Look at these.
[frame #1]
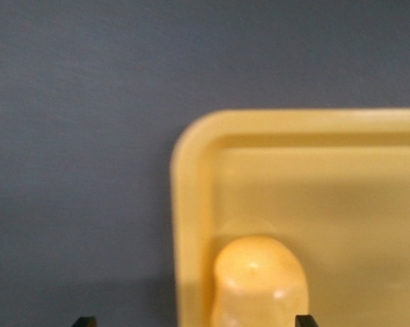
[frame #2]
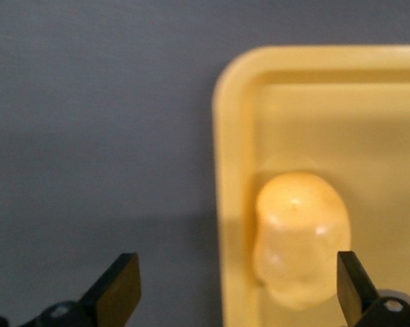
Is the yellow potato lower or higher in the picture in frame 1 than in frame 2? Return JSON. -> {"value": "lower"}
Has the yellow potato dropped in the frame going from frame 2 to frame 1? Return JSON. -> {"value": "yes"}
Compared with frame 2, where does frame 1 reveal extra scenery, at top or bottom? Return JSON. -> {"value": "top"}
